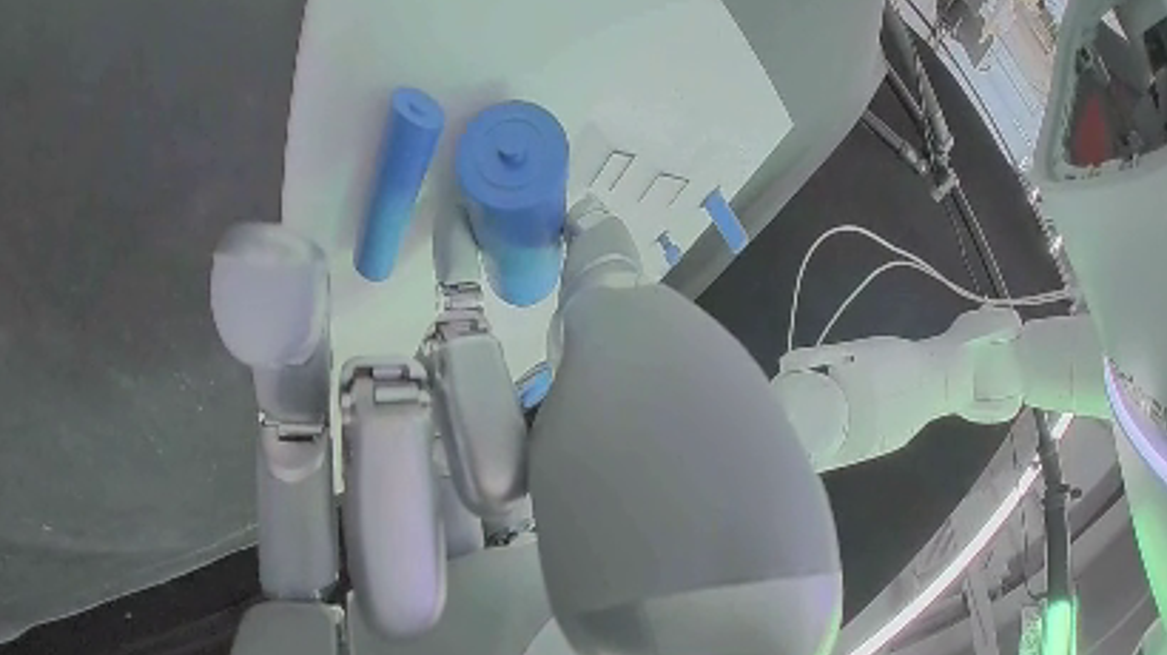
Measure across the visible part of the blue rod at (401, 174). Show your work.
True span ≈ 4.8 cm
Opposite edges: (375, 279), (422, 91)
Apparent span = √((422 − 375)² + (279 − 91)²) = 194 px
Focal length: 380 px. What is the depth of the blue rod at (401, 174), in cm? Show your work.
Depth = focal length × true span ÷ apparent span = 380 × 4.8 ÷ 194 = 9.4 cm
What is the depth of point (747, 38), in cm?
15.8
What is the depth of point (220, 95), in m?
0.062
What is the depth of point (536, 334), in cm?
29.9
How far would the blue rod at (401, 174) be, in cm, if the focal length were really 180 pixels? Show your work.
Depth = focal length × true span ÷ apparent span = 180 × 4.8 ÷ 194 = 4.5 cm
